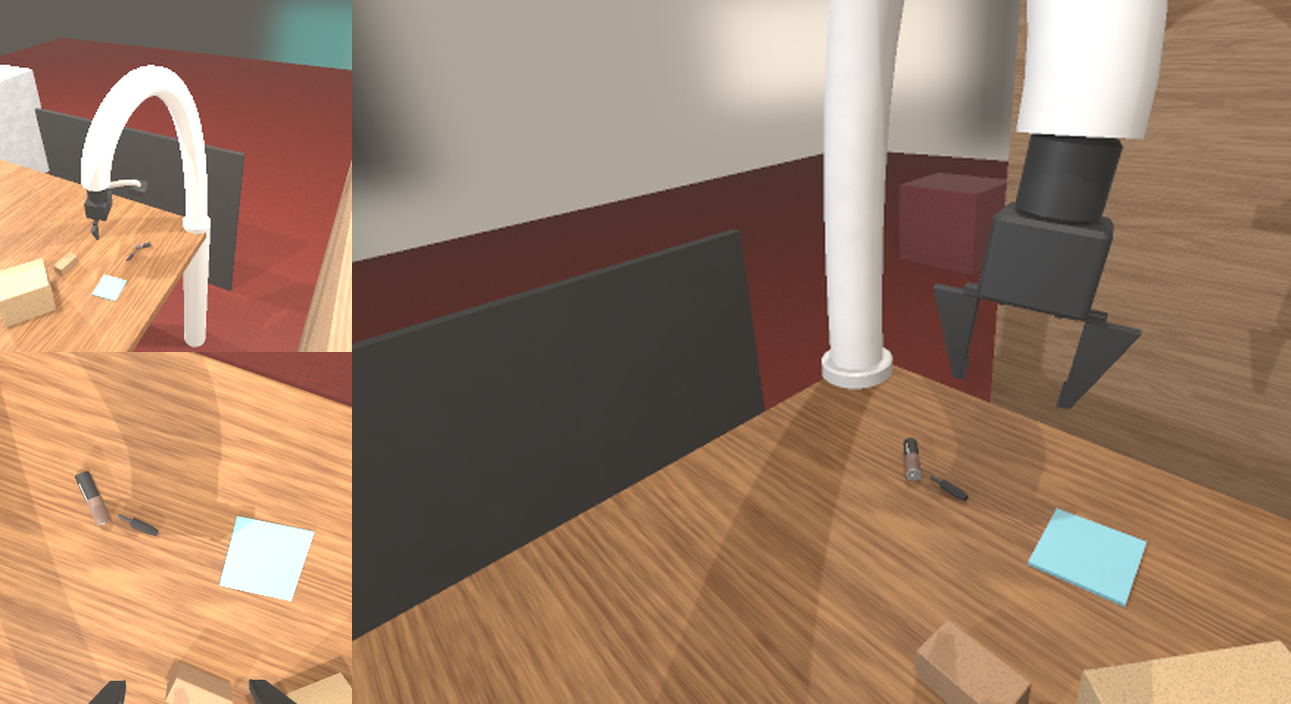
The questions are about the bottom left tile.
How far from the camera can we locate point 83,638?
31.5 cm

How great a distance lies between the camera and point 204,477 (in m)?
0.275

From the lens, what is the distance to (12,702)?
0.340 m

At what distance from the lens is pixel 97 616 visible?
12.17 inches

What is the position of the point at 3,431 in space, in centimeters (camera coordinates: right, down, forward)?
(-16.6, -9.1, 27.9)

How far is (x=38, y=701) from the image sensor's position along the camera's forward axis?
1.104 feet

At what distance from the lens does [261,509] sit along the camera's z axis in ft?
0.908

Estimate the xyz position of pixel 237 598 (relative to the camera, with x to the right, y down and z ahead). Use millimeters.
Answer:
(61, 72, 294)

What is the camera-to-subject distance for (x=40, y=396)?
271mm

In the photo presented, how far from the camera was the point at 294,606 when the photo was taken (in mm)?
292

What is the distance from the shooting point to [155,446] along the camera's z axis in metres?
0.273
